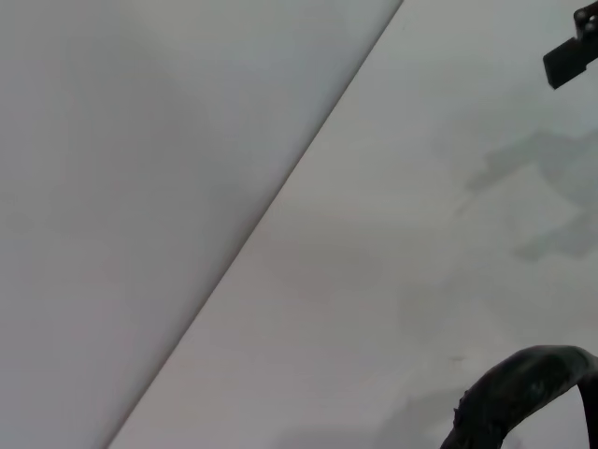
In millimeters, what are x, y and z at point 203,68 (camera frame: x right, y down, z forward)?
(-61, -108, 389)

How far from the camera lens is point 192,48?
376 mm

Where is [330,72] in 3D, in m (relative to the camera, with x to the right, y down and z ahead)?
(0.034, -0.139, 0.515)

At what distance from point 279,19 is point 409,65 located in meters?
0.145

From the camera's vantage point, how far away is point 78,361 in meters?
0.373

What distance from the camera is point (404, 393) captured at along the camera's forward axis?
356 millimetres

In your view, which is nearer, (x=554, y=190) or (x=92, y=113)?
(x=92, y=113)

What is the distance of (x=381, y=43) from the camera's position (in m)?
0.553

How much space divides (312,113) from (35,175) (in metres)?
0.264

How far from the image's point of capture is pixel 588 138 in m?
0.423

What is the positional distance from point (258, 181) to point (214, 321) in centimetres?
12.1

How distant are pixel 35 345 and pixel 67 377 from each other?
0.038m

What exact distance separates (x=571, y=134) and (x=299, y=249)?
0.221m

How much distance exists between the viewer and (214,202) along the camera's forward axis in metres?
0.437

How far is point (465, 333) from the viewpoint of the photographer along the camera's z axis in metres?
0.366

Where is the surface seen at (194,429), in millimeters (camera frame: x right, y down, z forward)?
(-66, 136, 385)

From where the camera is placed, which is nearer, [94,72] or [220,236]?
[94,72]

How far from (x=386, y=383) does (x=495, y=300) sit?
0.294ft

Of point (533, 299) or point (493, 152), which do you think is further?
point (493, 152)

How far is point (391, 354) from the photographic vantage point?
0.373m

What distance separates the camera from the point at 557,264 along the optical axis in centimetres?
37.5
